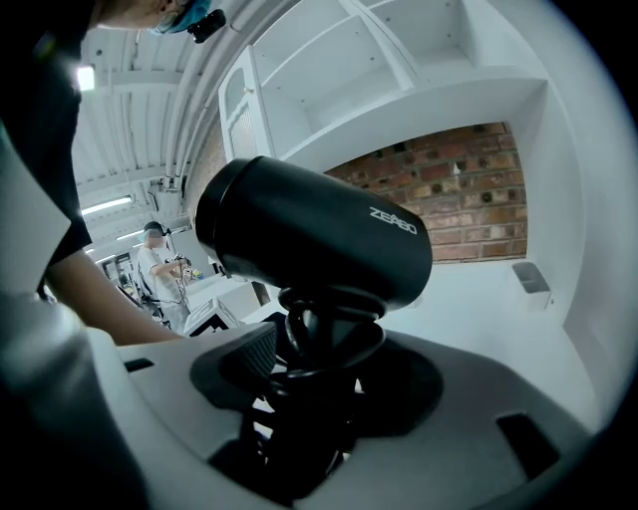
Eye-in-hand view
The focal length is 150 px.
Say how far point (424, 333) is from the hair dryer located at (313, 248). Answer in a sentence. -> I'd say 395 millimetres.
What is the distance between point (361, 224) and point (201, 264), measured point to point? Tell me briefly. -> Roughly 2589 millimetres in a straight line.
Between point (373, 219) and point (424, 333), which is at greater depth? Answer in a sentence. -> Point (424, 333) is deeper.
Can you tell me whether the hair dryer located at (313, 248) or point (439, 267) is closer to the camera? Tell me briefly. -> Going with the hair dryer located at (313, 248).
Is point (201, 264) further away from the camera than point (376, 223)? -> yes
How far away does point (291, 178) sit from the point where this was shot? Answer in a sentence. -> I'd estimate 80 millimetres.
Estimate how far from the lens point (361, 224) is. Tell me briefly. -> Somewhere near 81 millimetres.
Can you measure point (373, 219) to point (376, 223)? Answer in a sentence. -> It comes to 3 millimetres.
